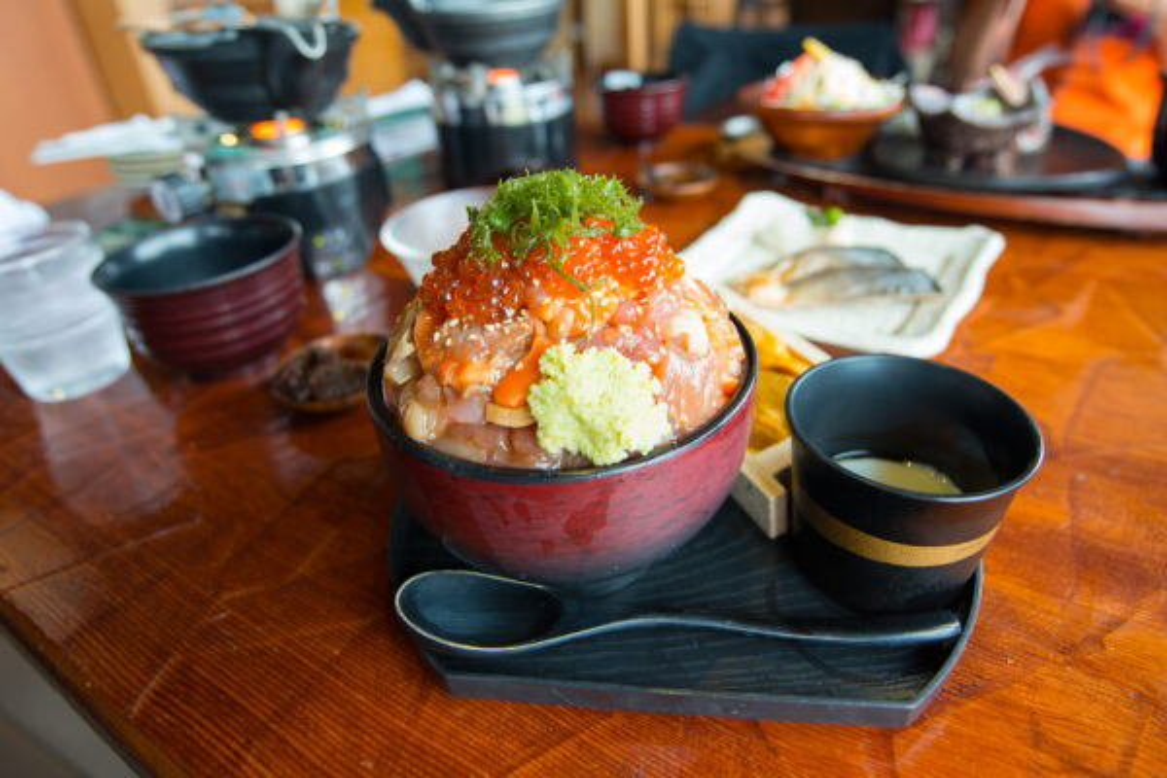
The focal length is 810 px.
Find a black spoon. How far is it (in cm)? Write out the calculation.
Position in the image: (570, 617)
Edges: (399, 609), (959, 633)
Span in pixels = sqrt((959 - 399)^2 + (633 - 609)^2) = 561 px
True span ≈ 19.5 cm
Distance from the camera = focal length * true span / span in pixels = 810 * 19.5 / 561 = 28.2 cm
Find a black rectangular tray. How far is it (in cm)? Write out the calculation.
Position in the image: (705, 652)
Edges: (395, 582), (955, 658)
Span in pixels = sqrt((955 - 395)^2 + (658 - 582)^2) = 565 px
True span ≈ 18.7 cm
Distance from the camera = focal length * true span / span in pixels = 810 * 18.7 / 565 = 26.8 cm
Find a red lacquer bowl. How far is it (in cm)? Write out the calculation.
Position in the image: (570, 500)
Edges: (407, 508), (730, 485)
Span in pixels = sqrt((730 - 407)^2 + (508 - 485)^2) = 324 px
True span ≈ 10.4 cm
Distance from the camera = focal length * true span / span in pixels = 810 * 10.4 / 324 = 26.0 cm
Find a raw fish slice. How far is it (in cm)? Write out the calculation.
Position in the image: (845, 286)
Edges: (745, 294), (934, 281)
Span in pixels = sqrt((934 - 745)^2 + (294 - 281)^2) = 189 px
True span ≈ 11.4 cm
Distance from the camera = focal length * true span / span in pixels = 810 * 11.4 / 189 = 48.9 cm
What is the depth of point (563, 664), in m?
0.270
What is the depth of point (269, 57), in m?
0.477
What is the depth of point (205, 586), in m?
0.327
